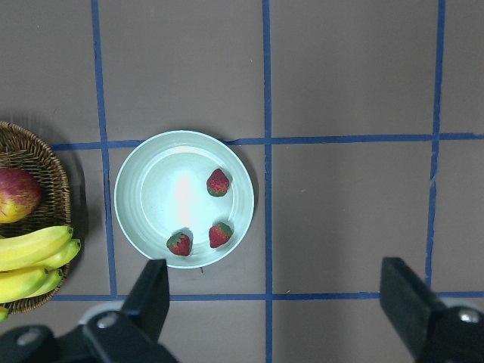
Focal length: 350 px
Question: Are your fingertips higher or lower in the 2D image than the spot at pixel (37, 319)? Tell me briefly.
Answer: In the 2D image, the fingertips appear higher than the spot at pixel (37, 319).

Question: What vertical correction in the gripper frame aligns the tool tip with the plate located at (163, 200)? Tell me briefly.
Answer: Move 6 cm down.

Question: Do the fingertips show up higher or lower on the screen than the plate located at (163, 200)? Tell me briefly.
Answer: In the picture, the fingertips appear lower than the plate located at (163, 200).

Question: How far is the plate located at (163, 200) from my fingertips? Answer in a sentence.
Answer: The distance separating the plate located at (163, 200) from the fingertips is 38 cm.

